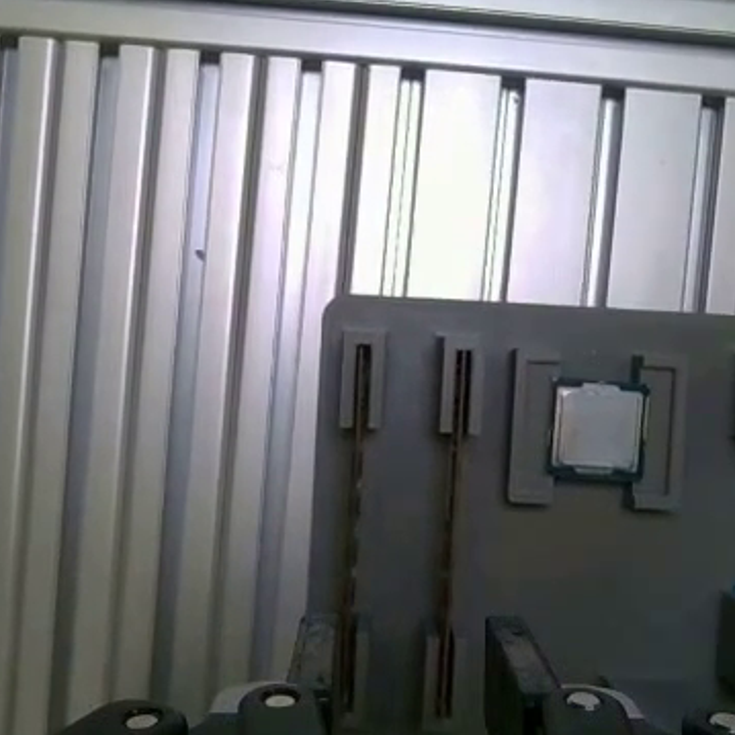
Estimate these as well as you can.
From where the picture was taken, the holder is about 310 mm away.
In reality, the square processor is 33 mm wide.
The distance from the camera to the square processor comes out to 298 mm.
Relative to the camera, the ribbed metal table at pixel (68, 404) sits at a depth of 317 mm.
